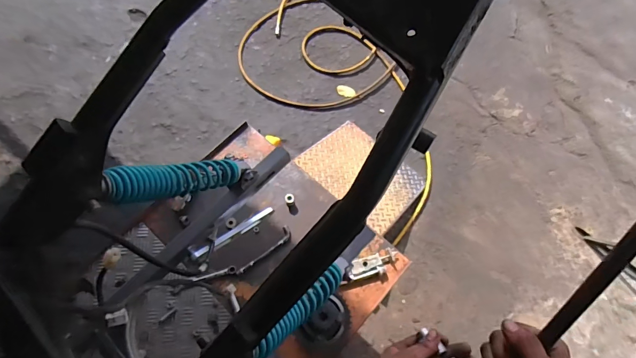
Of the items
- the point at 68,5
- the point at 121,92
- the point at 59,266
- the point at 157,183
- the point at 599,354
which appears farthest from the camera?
the point at 68,5

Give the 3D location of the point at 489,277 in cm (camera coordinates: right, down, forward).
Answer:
(61.7, 35.5, 135.1)

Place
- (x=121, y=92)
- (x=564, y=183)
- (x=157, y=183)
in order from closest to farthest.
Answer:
(x=121, y=92) → (x=157, y=183) → (x=564, y=183)

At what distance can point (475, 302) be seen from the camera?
132.7 cm

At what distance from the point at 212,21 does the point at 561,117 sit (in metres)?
1.637

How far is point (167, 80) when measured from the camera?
1722 millimetres

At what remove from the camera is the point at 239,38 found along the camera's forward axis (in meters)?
1.764

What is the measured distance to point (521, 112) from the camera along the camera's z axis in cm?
160.9

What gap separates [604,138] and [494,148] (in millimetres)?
487

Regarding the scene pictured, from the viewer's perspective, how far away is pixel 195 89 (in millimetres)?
1652

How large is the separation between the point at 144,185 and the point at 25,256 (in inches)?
5.03

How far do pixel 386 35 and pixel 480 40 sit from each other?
1.819 metres

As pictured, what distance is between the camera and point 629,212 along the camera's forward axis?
1460 millimetres

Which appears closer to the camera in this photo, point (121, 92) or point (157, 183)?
point (121, 92)

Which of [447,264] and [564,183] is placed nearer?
[447,264]

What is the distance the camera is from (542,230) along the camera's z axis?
1.415 m

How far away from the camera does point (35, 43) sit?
1656 millimetres

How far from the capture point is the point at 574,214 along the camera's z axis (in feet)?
4.745

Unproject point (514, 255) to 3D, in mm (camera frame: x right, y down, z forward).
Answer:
(716, 280, 1369)

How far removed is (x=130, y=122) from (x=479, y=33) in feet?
5.427

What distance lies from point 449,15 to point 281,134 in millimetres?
1308

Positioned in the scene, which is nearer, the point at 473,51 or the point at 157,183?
the point at 157,183

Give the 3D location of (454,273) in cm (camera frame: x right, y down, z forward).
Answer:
(49.1, 34.0, 135.4)
